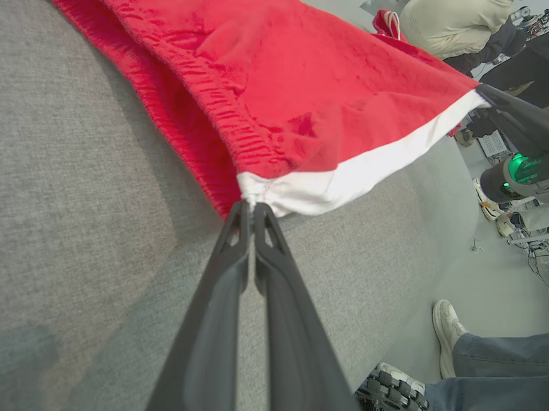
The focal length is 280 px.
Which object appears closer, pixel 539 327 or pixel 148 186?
pixel 148 186

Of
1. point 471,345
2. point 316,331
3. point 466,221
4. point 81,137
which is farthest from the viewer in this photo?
point 471,345

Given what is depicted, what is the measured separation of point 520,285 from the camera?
1892 mm

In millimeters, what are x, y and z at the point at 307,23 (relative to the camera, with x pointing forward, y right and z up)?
(242, 29, 161)

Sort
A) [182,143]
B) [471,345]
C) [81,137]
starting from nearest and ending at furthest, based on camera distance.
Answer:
1. [81,137]
2. [182,143]
3. [471,345]

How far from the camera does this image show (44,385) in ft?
0.27

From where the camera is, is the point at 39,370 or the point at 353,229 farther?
the point at 353,229

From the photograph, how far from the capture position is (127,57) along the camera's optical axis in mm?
127

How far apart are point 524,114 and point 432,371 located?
2.852 feet

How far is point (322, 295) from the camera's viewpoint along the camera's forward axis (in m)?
0.19

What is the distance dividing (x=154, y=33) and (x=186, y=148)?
6.4 cm

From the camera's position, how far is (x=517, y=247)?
6.940 ft

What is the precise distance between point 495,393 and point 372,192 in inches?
26.05

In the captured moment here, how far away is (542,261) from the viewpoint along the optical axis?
229.4cm

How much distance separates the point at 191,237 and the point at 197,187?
2.6cm

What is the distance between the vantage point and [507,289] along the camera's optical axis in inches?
65.17

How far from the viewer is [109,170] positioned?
11.3 centimetres

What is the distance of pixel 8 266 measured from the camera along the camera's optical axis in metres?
0.08

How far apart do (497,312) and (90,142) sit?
6.020 ft

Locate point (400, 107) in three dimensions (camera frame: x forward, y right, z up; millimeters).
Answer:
(233, 100, 80)

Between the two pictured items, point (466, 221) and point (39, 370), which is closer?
point (39, 370)

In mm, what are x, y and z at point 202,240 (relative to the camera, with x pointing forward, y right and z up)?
(136, -36, -17)

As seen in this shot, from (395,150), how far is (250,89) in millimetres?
111
